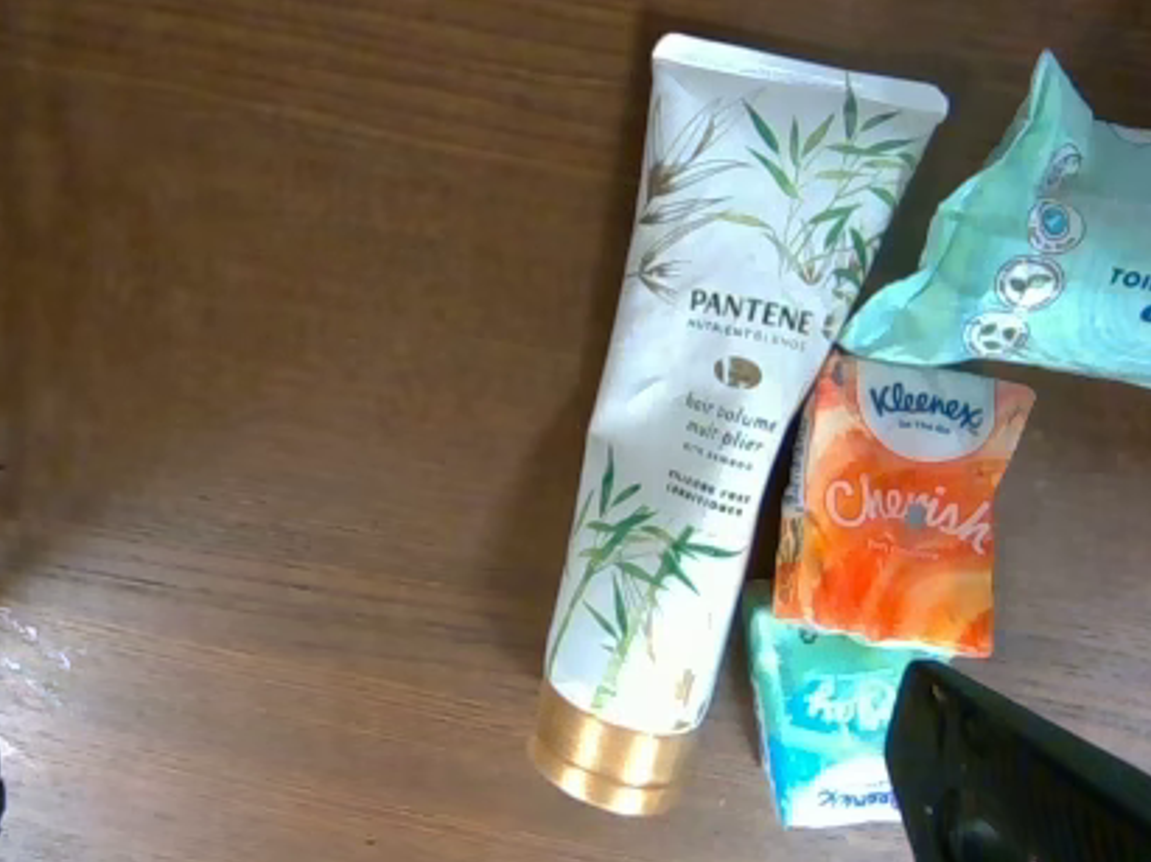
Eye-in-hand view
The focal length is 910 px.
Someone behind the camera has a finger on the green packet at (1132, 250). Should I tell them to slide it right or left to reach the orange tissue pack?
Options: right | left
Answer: left
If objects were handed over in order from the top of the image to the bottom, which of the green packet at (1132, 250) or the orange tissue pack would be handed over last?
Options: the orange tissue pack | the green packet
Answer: the orange tissue pack
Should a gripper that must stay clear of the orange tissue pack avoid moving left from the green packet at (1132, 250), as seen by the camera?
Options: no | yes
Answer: yes
